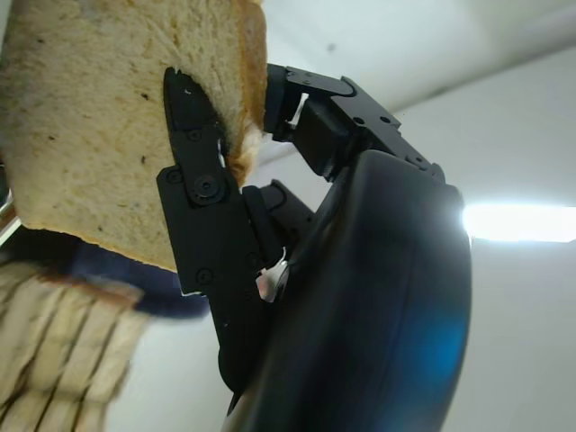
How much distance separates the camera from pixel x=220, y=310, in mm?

It's about 70 millimeters away.

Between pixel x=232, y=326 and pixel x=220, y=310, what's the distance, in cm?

Roughly 0.5 centimeters in a straight line.

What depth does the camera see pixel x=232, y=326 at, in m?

Its depth is about 0.069 meters.

